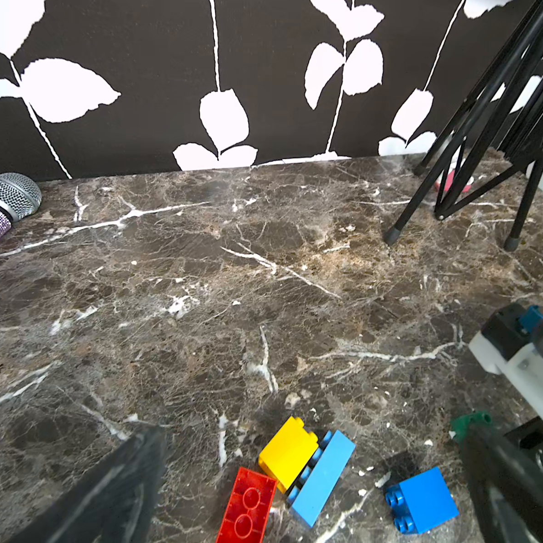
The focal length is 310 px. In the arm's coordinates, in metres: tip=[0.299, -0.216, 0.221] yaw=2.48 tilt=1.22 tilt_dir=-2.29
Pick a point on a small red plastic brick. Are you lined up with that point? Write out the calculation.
Small red plastic brick: at (244, 525)
Where the gripper would land if lowered vertically: (271, 513)
Gap right in the image ≈ -0.019 m
Gap up in the image ≈ -0.006 m
Image right, in the arm's axes = (cos(yaw), sin(yaw)) = (cos(2.48), sin(2.48)) = (-0.789, 0.614)
Image up, in the arm's axes = (-sin(yaw), cos(yaw)) = (-0.614, -0.789)
Move = gap right × image right + gap up × image up = -0.019 × (-0.789, 0.614) + (-0.006) × (-0.614, -0.789) = (0.019, -0.007) m
New position = tip + move = (0.299, -0.216) + (0.019, -0.007) = (0.318, -0.223) m
Length of the move = √(0.019² + (-0.007)²) = 0.02025 m
Lined up (within 0.02 m)? 0.02025 ≥ 0.02, so no
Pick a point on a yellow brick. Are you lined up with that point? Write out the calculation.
Yellow brick: at (293, 445)
Where the gripper would land if lowered vertically: (271, 513)
Gap right in the image ≈ 0.014 m
Gap up in the image ≈ 0.041 m
Image right, in the arm's axes = (cos(yaw), sin(yaw)) = (cos(2.48), sin(2.48)) = (-0.789, 0.614)
Image up, in the arm's axes = (-sin(yaw), cos(yaw)) = (-0.614, -0.789)
Move = gap right × image right + gap up × image up = 0.014 × (-0.789, 0.614) + 0.041 × (-0.614, -0.789) = (-0.036, -0.024) m
New position = tip + move = (0.299, -0.216) + (-0.036, -0.024) = (0.263, -0.240) m
Length of the move = √((-0.036)² + (-0.024)²) = 0.043 m
Lined up (within 0.02 m)? 0.043 ≥ 0.02, so no
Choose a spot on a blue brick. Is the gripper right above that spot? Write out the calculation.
Blue brick: at (421, 502)
Where the gripper would land if lowered vertically: (271, 513)
Gap right in the image ≈ 0.116 m
Gap up in the image ≈ 0.008 m
Image right, in the arm's axes = (cos(yaw), sin(yaw)) = (cos(2.48), sin(2.48)) = (-0.789, 0.614)
Image up, in the arm's axes = (-sin(yaw), cos(yaw)) = (-0.614, -0.789)
Move = gap right × image right + gap up × image up = 0.116 × (-0.789, 0.614) + 0.008 × (-0.614, -0.789) = (-0.096, 0.065) m
New position = tip + move = (0.299, -0.216) + (-0.096, 0.065) = (0.203, -0.151) m
Length of the move = √((-0.096)² + 0.065²) = 0.116 m
Lined up (within 0.02 m)? 0.116 ≥ 0.02, so no
